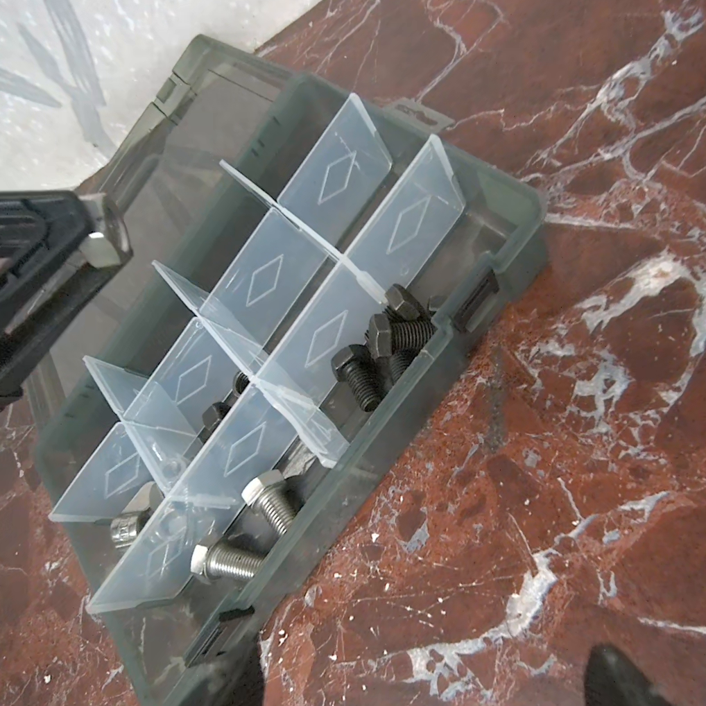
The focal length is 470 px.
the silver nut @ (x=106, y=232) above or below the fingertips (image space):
Above.
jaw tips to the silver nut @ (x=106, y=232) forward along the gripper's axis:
0.129 m.
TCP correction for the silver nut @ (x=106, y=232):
Left by 0.118 m; up by 0.059 m.
